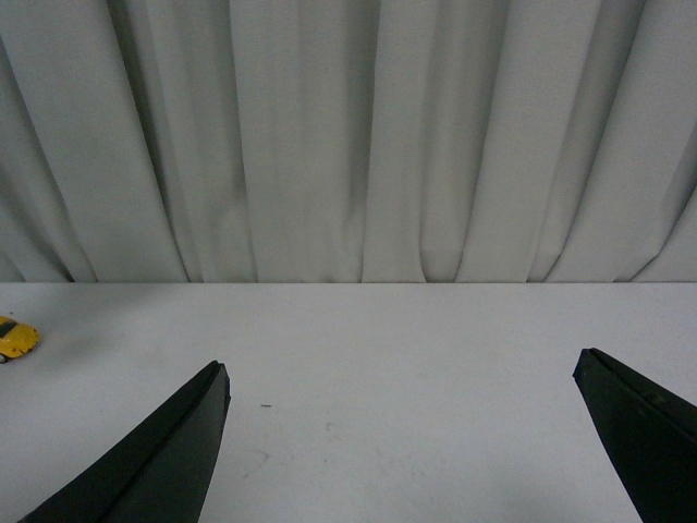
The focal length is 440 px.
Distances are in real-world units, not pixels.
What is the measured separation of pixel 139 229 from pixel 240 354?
0.217 metres

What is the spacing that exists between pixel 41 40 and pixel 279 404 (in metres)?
0.422

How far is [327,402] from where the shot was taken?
429 millimetres

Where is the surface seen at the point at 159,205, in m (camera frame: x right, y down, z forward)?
(-0.235, -0.076, 0.535)

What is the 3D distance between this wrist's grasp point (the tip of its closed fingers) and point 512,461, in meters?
0.335

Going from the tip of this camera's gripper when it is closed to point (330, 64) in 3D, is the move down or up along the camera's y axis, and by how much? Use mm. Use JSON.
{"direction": "up", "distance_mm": 224}

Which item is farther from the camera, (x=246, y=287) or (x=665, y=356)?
(x=246, y=287)

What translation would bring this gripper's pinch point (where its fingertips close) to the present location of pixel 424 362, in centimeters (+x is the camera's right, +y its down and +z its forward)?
(7.5, 8.3, 37.7)

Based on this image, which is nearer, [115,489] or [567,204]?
[115,489]

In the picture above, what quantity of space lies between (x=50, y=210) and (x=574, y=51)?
0.624 meters

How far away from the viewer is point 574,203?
0.531m

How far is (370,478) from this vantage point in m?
0.359

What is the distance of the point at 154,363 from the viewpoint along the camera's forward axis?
479mm

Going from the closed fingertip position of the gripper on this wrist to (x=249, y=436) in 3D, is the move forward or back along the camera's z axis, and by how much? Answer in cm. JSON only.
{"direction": "forward", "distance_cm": 29.5}

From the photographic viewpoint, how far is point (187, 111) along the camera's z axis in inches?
18.05

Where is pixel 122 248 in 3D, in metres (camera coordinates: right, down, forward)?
(-0.302, -0.024, 0.575)

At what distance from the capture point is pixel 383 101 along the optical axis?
1.438 feet

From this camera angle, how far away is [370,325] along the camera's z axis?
20.99 inches

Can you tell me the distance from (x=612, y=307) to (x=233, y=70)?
541 millimetres

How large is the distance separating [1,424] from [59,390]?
0.052m

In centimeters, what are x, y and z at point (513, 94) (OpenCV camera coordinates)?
(16.6, -17.4, 43.5)

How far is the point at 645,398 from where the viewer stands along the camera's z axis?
7.9 centimetres

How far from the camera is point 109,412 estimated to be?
0.423 m

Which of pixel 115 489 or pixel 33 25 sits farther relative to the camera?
pixel 33 25

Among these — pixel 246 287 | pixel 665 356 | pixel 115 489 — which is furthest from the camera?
pixel 246 287

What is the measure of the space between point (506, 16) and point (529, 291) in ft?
1.119

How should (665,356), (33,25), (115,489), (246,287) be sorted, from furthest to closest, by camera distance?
(246,287) → (665,356) → (33,25) → (115,489)
